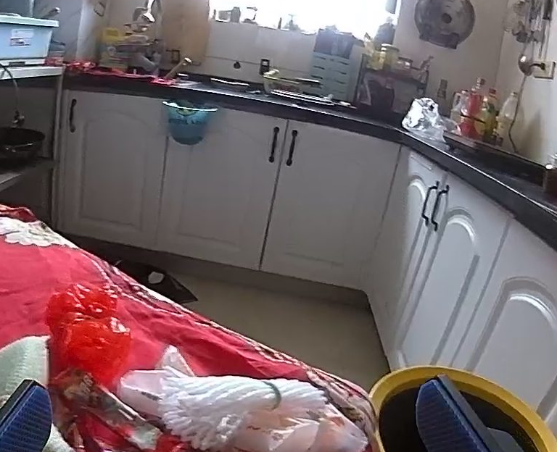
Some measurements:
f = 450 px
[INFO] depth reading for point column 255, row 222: 1.67 m
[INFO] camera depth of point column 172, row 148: 1.57 m
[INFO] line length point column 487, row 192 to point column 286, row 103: 0.87 m
